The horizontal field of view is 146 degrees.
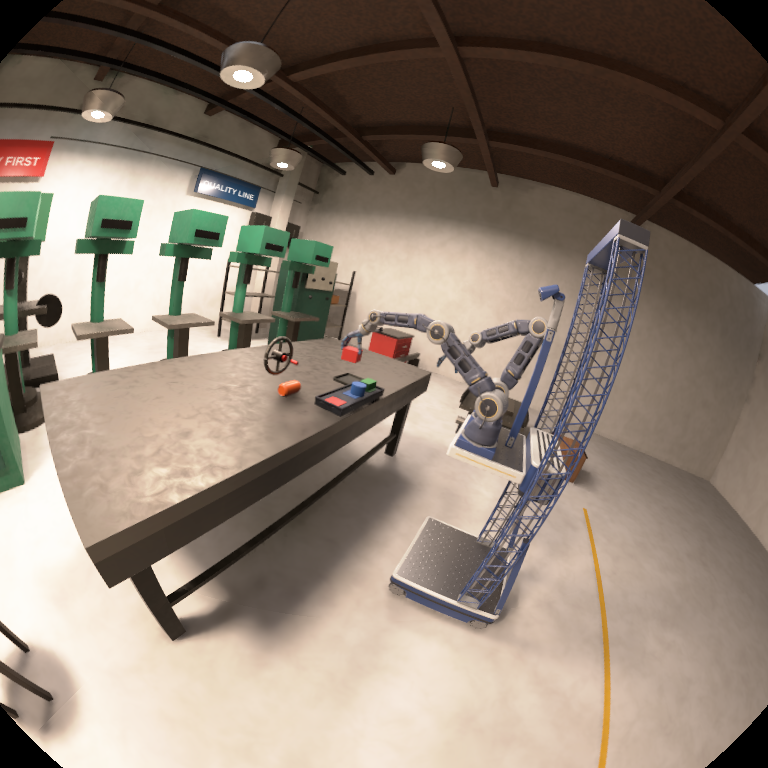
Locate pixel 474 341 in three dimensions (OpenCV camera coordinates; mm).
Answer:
(441, -207, 1416)

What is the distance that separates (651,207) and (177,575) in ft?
22.474

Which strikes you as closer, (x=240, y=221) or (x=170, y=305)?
(x=170, y=305)

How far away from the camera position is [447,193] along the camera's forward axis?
5484 millimetres

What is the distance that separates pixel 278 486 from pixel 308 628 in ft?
2.507

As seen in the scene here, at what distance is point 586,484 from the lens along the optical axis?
300.5 cm

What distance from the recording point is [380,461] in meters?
2.685

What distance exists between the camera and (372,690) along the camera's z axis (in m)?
0.817

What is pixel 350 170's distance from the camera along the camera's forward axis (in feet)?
20.592

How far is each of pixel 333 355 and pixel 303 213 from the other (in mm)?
6391

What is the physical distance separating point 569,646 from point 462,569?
2.953ft

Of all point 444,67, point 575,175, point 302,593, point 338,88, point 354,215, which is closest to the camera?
point 302,593

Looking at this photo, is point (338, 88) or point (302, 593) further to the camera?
point (338, 88)

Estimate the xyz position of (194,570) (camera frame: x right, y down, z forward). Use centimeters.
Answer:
(-98.8, 97.2, 114.4)

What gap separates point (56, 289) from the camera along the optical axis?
97.72 inches

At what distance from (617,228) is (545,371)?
528.7 cm

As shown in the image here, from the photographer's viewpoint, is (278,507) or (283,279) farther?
(283,279)

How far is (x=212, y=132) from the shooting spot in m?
3.663

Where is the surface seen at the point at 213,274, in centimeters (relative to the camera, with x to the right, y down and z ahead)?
(-357.2, -229.4, 534.3)

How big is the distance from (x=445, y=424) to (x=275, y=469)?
3089 mm

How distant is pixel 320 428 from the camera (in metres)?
1.249

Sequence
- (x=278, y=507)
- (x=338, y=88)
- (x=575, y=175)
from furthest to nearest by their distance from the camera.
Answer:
(x=575, y=175), (x=338, y=88), (x=278, y=507)

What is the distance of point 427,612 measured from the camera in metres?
1.293
